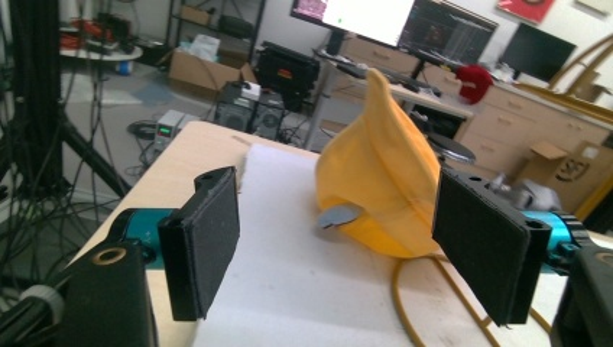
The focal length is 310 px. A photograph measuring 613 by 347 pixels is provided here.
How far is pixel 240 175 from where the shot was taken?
381 millimetres

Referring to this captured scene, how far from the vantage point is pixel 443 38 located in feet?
5.78

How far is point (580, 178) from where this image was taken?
2.68 meters

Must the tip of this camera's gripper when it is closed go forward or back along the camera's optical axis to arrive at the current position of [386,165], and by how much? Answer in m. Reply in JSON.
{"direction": "forward", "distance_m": 0.125}

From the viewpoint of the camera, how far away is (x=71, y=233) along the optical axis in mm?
913

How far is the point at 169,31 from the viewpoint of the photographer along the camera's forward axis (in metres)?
2.66

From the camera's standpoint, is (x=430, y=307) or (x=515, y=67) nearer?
(x=430, y=307)

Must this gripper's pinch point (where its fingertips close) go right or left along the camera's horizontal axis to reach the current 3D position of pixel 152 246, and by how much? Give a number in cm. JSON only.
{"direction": "left", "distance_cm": 4.5}

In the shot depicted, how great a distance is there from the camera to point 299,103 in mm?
2846

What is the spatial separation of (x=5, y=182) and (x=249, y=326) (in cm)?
101.0

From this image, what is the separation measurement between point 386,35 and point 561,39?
237.5 cm

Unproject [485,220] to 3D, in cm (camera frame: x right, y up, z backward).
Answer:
(4.6, -1.2, -8.0)

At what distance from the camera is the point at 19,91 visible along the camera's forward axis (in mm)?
793

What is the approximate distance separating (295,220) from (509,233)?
246mm

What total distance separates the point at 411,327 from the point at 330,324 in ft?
0.21

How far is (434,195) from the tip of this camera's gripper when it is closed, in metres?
0.13

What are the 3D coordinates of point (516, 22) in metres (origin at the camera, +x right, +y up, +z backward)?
(2.011, 1.445, -2.979)

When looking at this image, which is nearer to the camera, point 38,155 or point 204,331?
point 204,331

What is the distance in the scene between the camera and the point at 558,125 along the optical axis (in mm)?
2844

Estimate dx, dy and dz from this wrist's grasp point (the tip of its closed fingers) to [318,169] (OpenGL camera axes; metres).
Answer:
(0.002, 0.011, -0.185)

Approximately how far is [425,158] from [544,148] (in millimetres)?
3294

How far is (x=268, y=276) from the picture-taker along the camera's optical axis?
234mm

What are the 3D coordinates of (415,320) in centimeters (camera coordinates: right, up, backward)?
(8.4, -11.4, -24.2)

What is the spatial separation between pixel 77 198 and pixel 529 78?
3.73 metres

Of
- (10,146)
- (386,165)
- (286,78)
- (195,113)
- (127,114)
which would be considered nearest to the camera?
(386,165)

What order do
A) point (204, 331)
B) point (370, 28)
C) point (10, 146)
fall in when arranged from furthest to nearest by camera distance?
point (370, 28) → point (10, 146) → point (204, 331)

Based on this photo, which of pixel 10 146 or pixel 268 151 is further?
pixel 10 146
